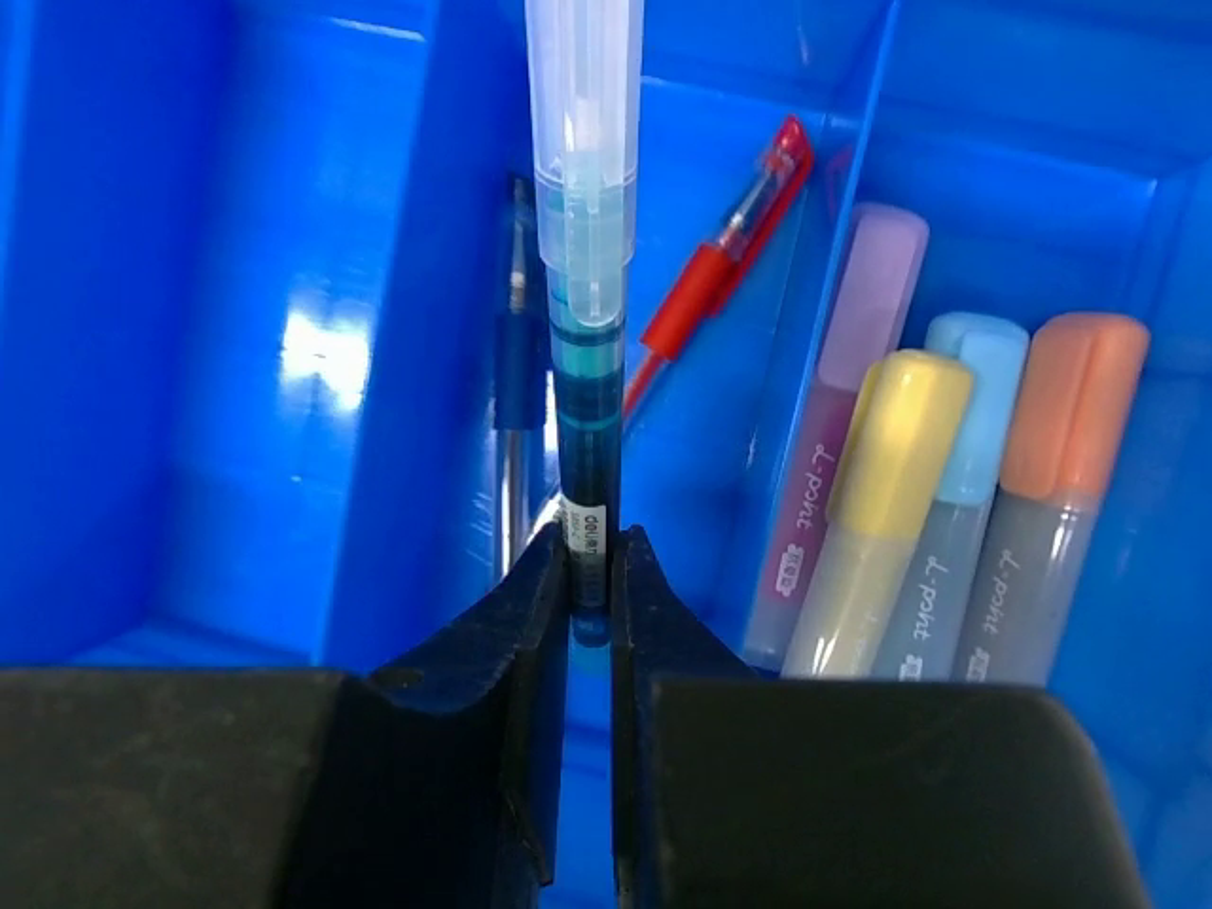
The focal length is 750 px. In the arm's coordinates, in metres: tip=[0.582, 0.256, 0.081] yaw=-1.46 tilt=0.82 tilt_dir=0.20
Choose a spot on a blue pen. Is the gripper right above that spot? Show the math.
Blue pen: at (512, 360)
Where the gripper would land: (593, 544)
Gap right in the image: about -0.029 m
Gap up in the image: about 0.039 m
Image right, in the arm's axes = (cos(yaw), sin(yaw)) = (cos(-1.46), sin(-1.46)) = (0.111, -0.994)
Image up, in the arm's axes = (-sin(yaw), cos(yaw)) = (0.994, 0.111)
Move = gap right * image right + gap up * image up = -0.029 * (0.111, -0.994) + 0.039 * (0.994, 0.111) = (0.036, 0.033) m
Goal = tip + move = (0.582, 0.256) + (0.036, 0.033) = (0.618, 0.289) m
Distance to move = sqrt(0.036^2 + 0.033^2) = 0.049 m
Lined up (within 0.02 m)? 0.049 >= 0.02, so no
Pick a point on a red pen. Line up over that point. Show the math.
Red pen: at (730, 256)
Where the gripper would land: (593, 544)
Gap right in the image: about 0.027 m
Gap up in the image: about 0.064 m
Image right, in the arm's axes = (cos(yaw), sin(yaw)) = (cos(-1.46), sin(-1.46)) = (0.111, -0.994)
Image up, in the arm's axes = (-sin(yaw), cos(yaw)) = (0.994, 0.111)
Move = gap right * image right + gap up * image up = 0.027 * (0.111, -0.994) + 0.064 * (0.994, 0.111) = (0.067, -0.020) m
Goal = tip + move = (0.582, 0.256) + (0.067, -0.020) = (0.649, 0.236) m
Distance to move = sqrt(0.067^2 + (-0.020)^2) = 0.070 m
Lined up to begin with (within 0.02 m)? 0.070 >= 0.02, so no
